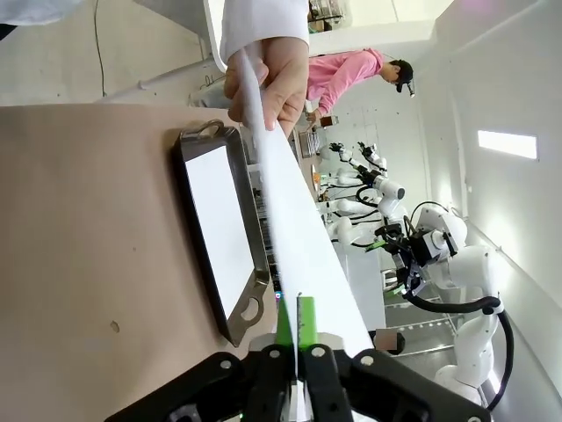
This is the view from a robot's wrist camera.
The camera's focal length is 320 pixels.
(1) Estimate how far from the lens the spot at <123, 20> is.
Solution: In this image, the depth of the spot at <123, 20> is roughly 154.9 cm.
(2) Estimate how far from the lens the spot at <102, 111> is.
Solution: In this image, the depth of the spot at <102, 111> is roughly 31.7 cm.
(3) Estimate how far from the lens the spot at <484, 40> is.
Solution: In this image, the depth of the spot at <484, 40> is roughly 222.5 cm.
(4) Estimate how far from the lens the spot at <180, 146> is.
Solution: In this image, the depth of the spot at <180, 146> is roughly 44.3 cm.
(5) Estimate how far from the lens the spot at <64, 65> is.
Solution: In this image, the depth of the spot at <64, 65> is roughly 112.9 cm.
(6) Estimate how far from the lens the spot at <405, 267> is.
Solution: In this image, the depth of the spot at <405, 267> is roughly 60.4 cm.
